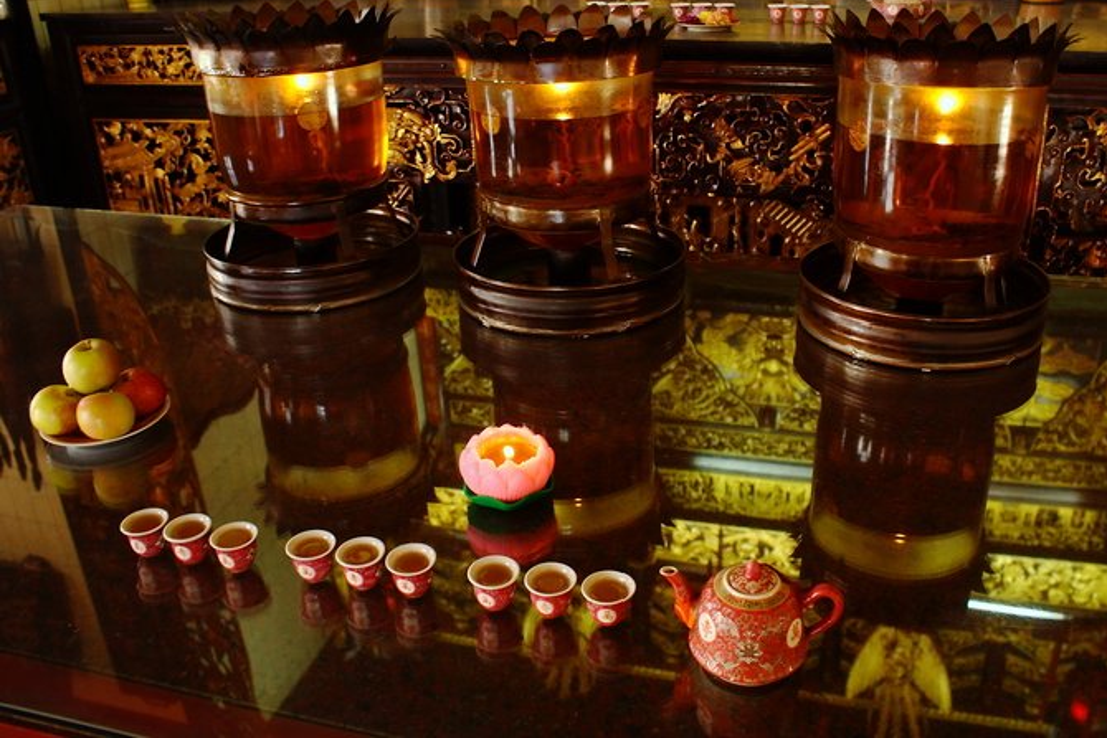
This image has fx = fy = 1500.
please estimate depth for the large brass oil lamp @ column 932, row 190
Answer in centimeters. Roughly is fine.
approx. 203 cm

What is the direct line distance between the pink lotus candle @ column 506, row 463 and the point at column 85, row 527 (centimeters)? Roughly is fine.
approx. 51 cm

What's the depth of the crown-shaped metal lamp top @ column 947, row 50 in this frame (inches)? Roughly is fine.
approx. 76 in

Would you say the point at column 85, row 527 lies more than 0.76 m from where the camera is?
yes

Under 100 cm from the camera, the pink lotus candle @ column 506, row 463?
no

